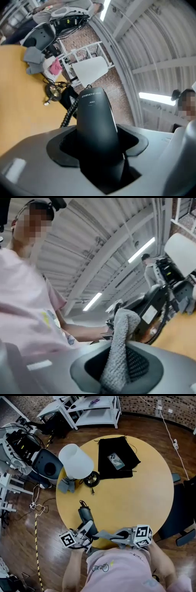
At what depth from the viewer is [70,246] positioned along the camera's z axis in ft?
5.78

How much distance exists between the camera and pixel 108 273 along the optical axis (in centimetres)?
332.6

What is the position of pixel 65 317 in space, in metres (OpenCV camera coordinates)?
(-1.612, 1.046, 3.661)

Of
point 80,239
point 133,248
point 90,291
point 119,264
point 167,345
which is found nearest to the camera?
point 167,345

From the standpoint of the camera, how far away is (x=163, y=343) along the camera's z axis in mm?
244

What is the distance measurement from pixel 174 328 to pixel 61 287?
10.007ft

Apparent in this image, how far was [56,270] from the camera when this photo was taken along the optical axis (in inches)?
83.52

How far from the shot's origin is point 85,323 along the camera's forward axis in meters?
4.04

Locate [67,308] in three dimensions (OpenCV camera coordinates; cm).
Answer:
(-134.7, 50.2, 331.1)

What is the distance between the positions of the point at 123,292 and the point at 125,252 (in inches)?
119.40

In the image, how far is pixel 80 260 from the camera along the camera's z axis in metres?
2.25

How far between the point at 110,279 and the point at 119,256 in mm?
1263

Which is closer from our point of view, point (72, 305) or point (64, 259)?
point (64, 259)

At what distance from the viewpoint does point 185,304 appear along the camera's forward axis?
0.866ft

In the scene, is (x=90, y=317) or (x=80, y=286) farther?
(x=90, y=317)

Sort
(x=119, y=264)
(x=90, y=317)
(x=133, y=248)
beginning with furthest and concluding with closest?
1. (x=90, y=317)
2. (x=119, y=264)
3. (x=133, y=248)

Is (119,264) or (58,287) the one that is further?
(119,264)

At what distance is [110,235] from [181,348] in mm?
2673

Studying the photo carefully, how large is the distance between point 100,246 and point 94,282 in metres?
1.57

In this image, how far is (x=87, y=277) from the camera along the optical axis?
8.173 feet

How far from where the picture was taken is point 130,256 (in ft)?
9.72

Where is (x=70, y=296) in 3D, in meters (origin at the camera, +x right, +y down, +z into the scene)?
(-1.149, 0.011, 3.138)

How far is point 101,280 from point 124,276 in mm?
1387
